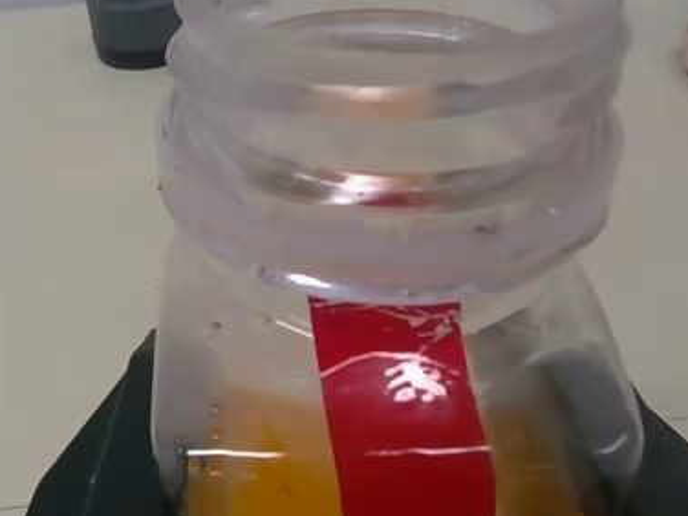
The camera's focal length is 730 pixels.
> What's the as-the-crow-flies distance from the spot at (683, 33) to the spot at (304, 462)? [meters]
Approximately 0.395 m
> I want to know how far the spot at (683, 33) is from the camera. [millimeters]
Approximately 386 mm
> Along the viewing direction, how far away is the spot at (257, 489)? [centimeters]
Approximately 6.1 cm
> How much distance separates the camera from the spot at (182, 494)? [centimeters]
Approximately 6.4 cm
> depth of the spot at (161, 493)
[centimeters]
Approximately 6.2 cm
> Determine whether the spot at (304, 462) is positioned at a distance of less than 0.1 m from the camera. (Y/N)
Y
